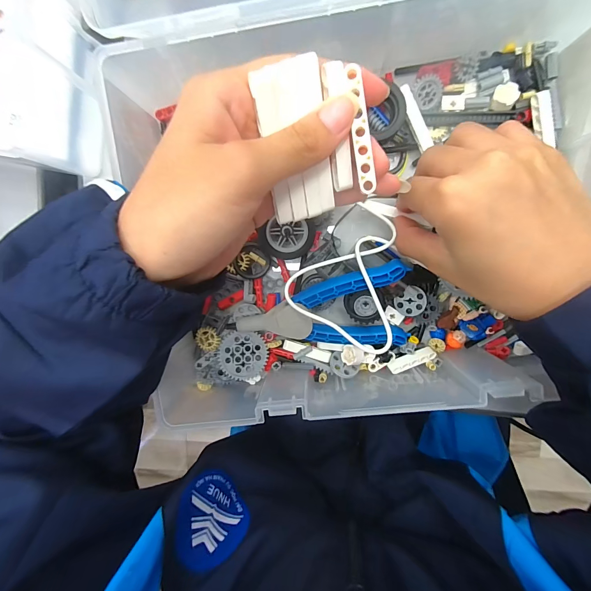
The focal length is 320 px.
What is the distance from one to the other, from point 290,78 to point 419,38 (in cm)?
15.8

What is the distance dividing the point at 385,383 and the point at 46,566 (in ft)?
0.815

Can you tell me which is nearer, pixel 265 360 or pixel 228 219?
pixel 228 219

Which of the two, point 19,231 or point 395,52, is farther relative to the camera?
point 395,52

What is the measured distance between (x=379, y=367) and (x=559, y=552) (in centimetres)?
15.7

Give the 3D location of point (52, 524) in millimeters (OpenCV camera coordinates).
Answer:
(-148, 140, 194)

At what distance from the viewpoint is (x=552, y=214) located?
147 millimetres

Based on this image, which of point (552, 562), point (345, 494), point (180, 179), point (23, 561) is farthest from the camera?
point (345, 494)

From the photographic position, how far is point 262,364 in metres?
0.252

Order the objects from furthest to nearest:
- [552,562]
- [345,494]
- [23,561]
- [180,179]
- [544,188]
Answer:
[345,494] > [552,562] > [23,561] > [544,188] > [180,179]

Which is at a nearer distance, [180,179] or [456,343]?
[180,179]

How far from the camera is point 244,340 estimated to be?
10.03 inches

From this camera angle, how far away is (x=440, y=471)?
28.4 cm

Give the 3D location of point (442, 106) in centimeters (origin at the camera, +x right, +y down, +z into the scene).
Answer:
(10.8, -13.8, 23.2)

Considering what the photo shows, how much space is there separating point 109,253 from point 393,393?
8.76 inches

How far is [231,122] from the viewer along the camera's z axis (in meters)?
0.130

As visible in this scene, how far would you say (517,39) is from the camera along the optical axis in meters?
0.223

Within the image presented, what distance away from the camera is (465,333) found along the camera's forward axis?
9.69 inches

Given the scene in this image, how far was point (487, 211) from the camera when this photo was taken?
0.147m

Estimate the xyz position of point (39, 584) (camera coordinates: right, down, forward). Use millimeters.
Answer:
(-149, 168, 185)

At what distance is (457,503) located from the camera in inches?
9.72

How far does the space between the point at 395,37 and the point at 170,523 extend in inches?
15.22

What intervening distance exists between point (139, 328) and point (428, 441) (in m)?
0.368
